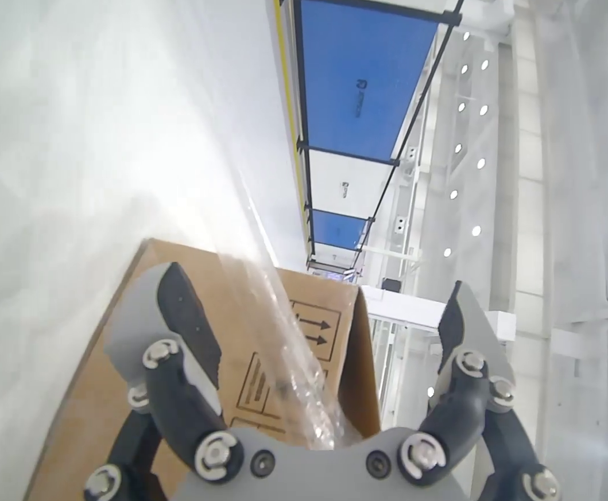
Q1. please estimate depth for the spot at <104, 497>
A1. 60mm

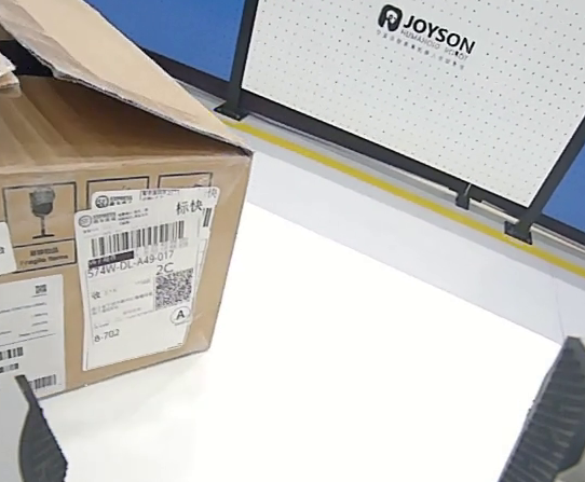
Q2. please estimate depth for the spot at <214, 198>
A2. 317mm

